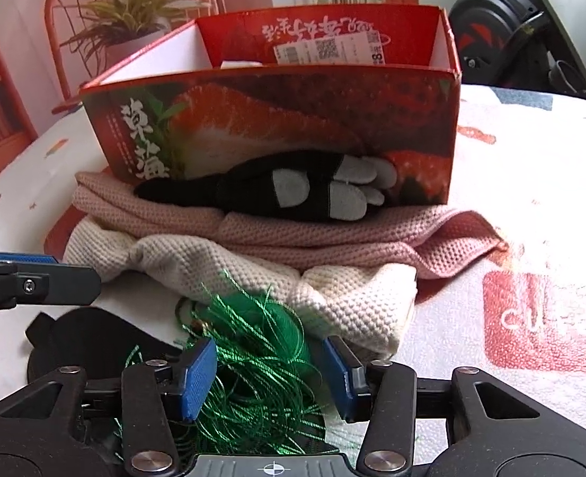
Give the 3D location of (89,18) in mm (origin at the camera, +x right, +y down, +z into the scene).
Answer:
(-453, -508, 716)

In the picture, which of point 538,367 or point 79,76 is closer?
point 538,367

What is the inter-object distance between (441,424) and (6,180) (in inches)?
24.87

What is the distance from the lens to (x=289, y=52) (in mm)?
451

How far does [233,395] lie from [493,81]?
1.20m

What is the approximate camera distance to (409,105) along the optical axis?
0.756 feet

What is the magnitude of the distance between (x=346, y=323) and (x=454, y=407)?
12.0 cm

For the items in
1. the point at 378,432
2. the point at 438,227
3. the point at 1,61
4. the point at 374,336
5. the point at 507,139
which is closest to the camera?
the point at 378,432

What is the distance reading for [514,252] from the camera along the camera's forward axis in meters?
0.27

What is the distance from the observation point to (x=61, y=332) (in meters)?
0.26

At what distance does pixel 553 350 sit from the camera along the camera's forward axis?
20.6cm

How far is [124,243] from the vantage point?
28.9 centimetres

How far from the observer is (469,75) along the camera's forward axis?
112.6 cm

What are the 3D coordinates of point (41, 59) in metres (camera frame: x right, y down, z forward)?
(-0.588, -0.435, 0.734)

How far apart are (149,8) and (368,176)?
2.575 feet

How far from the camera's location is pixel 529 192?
0.32m

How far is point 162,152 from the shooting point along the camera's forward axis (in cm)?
32.2

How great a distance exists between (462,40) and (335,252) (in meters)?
1.19

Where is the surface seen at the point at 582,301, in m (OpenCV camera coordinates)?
(0.209, 0.042, 0.226)

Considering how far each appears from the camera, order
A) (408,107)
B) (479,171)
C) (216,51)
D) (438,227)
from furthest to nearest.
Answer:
(216,51) > (479,171) > (438,227) > (408,107)

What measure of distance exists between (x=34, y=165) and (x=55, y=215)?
0.630 ft

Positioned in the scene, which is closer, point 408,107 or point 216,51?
point 408,107

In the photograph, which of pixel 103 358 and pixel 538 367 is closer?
pixel 538 367
